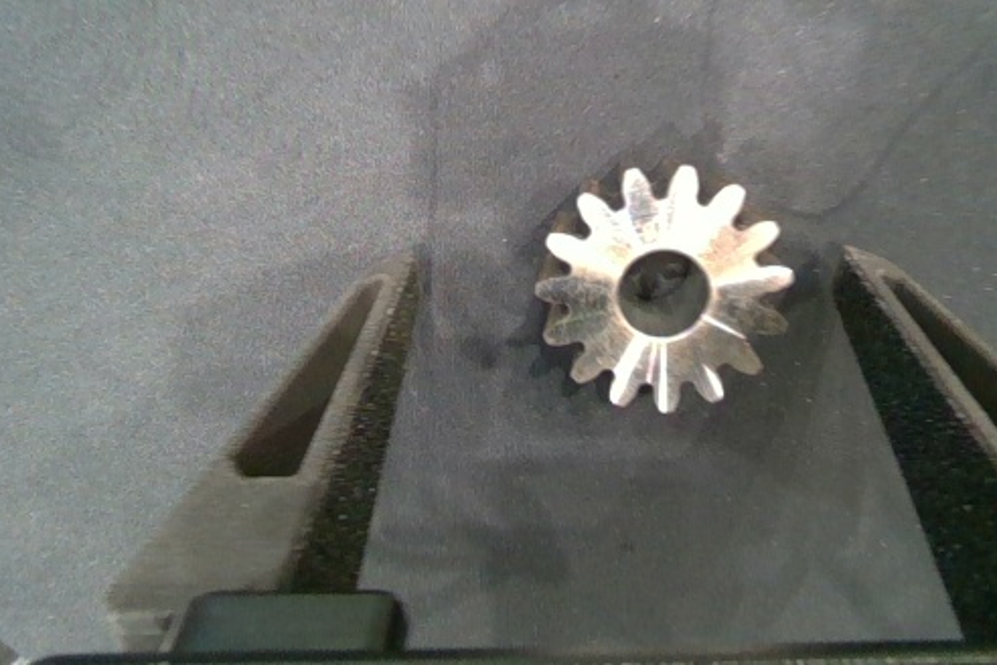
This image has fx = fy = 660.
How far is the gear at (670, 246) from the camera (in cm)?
11.0
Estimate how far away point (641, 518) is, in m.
0.149
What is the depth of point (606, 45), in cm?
11.8
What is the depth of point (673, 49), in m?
0.118
